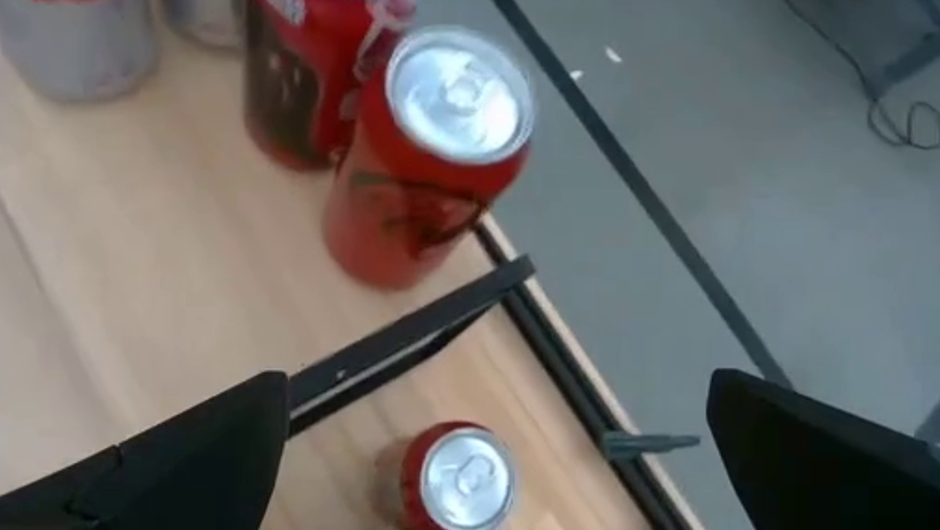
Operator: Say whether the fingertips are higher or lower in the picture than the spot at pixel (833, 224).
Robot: In the picture, the fingertips appear lower than the spot at pixel (833, 224).
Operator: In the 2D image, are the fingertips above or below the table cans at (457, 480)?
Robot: In the 2D image, the fingertips are above the table cans at (457, 480).
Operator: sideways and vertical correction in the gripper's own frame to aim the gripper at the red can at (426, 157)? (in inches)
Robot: The in-plane displacement from the gripper axis to the red can at (426, 157) amounts to 0.7 in left and 1.0 in up.
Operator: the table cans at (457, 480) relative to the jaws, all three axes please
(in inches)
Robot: The fingertips need to go 0.3 in left, 5.9 in down and 6.5 in forward.
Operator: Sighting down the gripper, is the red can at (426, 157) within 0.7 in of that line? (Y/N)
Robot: N.
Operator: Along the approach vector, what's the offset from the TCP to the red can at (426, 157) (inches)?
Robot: 4.3 in more.
